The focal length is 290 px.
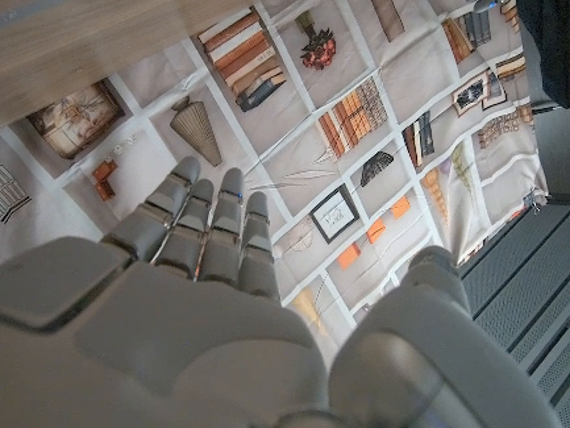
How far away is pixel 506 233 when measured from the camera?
1.884 meters

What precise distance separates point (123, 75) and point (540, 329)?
1.841 m

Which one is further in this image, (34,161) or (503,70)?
(503,70)

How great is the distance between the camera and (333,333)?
31.73 inches

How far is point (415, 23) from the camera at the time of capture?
76.7 cm

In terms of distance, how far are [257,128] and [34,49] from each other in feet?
1.311

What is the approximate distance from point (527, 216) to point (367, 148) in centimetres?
170.7

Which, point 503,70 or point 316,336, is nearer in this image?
point 316,336

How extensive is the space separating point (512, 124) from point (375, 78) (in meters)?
0.509

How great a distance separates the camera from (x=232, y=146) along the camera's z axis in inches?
24.41

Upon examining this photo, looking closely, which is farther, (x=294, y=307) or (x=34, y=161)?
(x=294, y=307)

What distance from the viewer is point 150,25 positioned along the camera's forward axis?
0.416 metres

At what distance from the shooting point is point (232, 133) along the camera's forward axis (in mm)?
616

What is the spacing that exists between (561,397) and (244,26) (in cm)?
163.5

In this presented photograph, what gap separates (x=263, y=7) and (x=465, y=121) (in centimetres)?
62.9

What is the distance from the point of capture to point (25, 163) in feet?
1.525

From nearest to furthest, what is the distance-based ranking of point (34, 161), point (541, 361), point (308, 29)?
1. point (34, 161)
2. point (308, 29)
3. point (541, 361)

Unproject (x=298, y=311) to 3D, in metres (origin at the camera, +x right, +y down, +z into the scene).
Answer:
(0.030, 0.230, 0.751)

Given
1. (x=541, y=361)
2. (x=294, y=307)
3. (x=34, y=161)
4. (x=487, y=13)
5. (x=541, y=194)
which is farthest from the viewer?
(x=541, y=361)

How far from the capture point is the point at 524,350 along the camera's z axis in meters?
1.384

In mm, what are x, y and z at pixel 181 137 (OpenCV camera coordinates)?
(-212, -143, 573)

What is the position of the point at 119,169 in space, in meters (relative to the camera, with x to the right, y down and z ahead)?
(-0.314, -0.078, 0.522)

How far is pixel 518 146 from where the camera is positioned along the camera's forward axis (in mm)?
980
